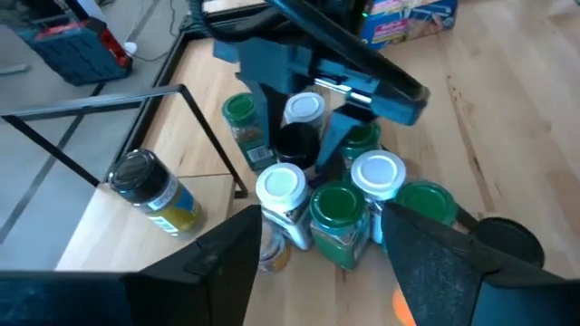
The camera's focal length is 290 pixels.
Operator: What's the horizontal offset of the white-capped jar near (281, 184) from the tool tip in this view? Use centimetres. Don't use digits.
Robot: Two centimetres left
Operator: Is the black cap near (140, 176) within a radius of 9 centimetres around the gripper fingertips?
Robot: No
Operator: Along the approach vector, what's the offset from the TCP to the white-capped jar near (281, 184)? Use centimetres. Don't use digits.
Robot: Fourteen centimetres
